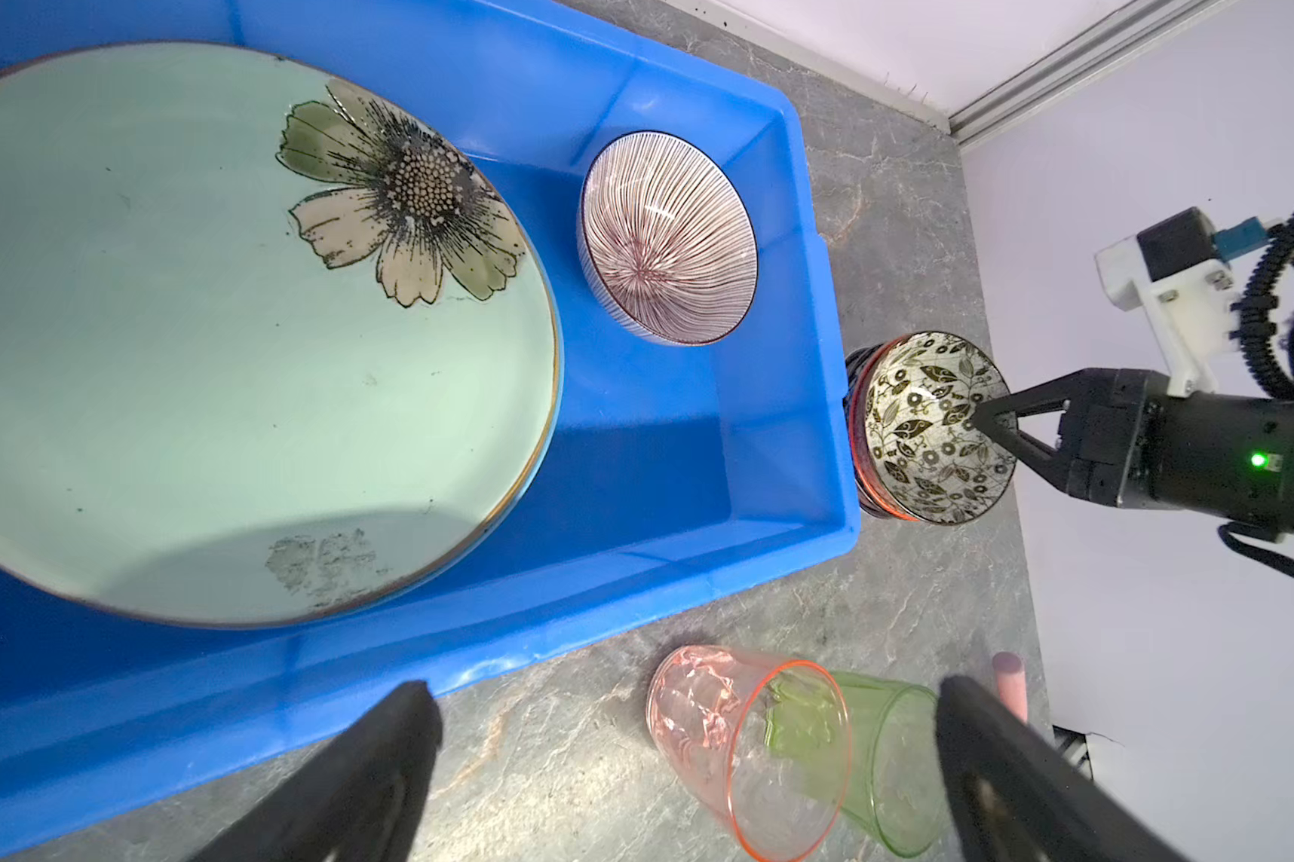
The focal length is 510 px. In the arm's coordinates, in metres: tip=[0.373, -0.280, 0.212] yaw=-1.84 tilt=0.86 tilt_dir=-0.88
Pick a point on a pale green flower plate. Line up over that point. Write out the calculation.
Pale green flower plate: pixel (218, 329)
Going straight down, the gripper lands at: (510, 635)
Gap right in the image ≈ -0.097 m
Gap up in the image ≈ 0.101 m
Image right, in the arm's axes = (cos(yaw), sin(yaw)) = (cos(-1.84), sin(-1.84)) = (-0.266, -0.964)
Image up, in the arm's axes = (-sin(yaw), cos(yaw)) = (0.964, -0.266)
Move = gap right × image right + gap up × image up = -0.097 × (-0.266, -0.964) + 0.101 × (0.964, -0.266) = (0.123, 0.067) m
New position = tip + move = (0.373, -0.280) + (0.123, 0.067) = (0.496, -0.213) m
Length of the move = √(0.123² + 0.067²) = 0.140 m
Lined up before moving (within 0.02 m)? 0.140 ≥ 0.02, so no
